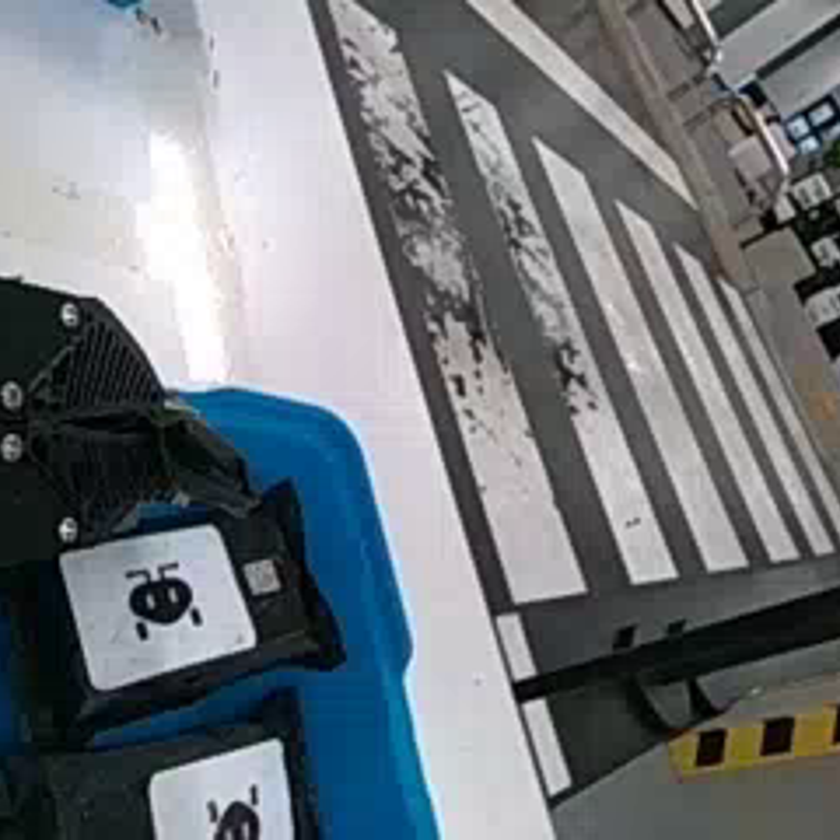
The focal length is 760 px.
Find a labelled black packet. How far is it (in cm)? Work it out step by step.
Pixel: (162, 614)
Endpoints: (14, 664), (309, 574)
Size in pixels = √((309 - 14)² + (664 - 574)²) = 308 px
Physical size ≈ 11.6 cm
Depth = focal length · physical size / size in pixels = 760 · 11.6 / 308 = 28.6 cm
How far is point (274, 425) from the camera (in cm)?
34.2
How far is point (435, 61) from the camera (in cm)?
324.4
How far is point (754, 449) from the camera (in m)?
4.41
